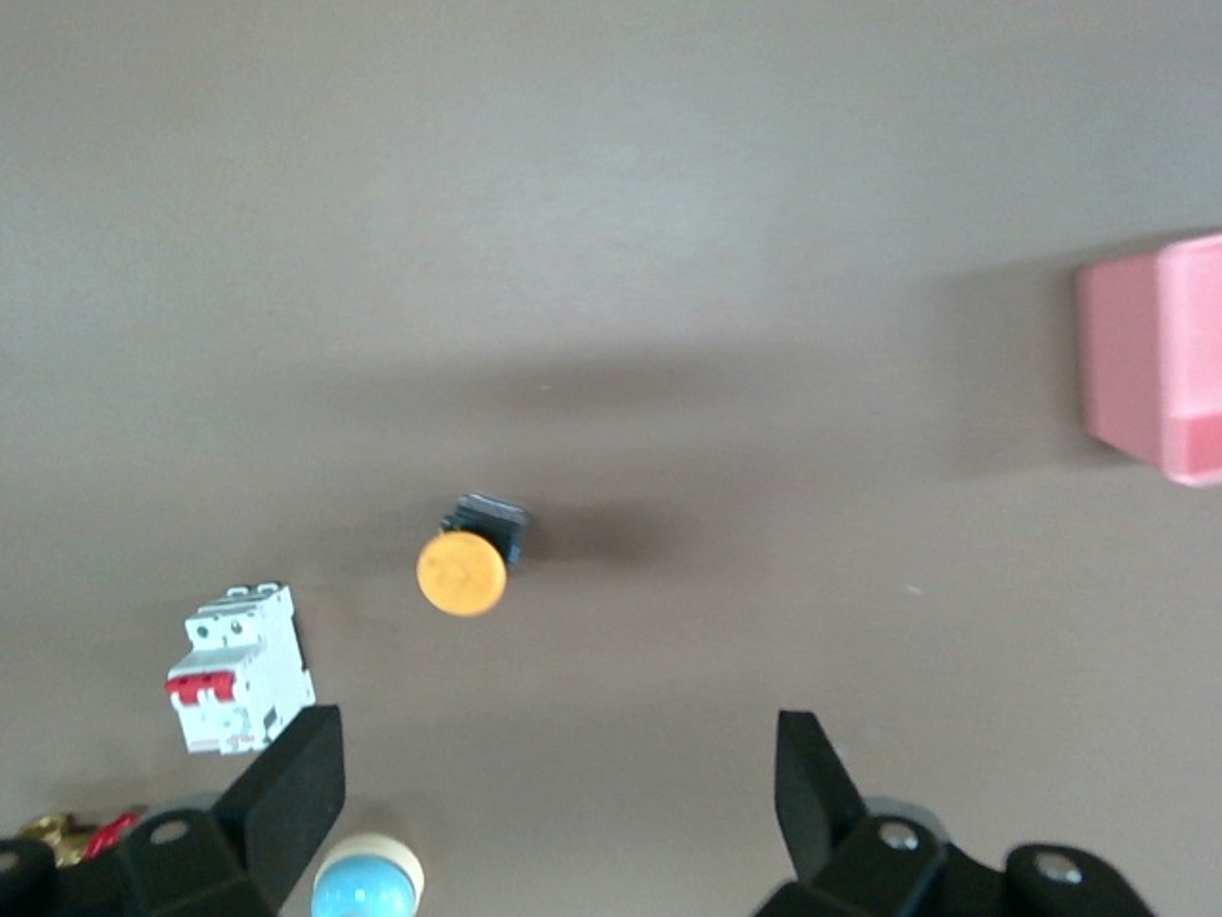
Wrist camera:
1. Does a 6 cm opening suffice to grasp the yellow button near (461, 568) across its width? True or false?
true
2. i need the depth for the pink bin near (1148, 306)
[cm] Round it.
33
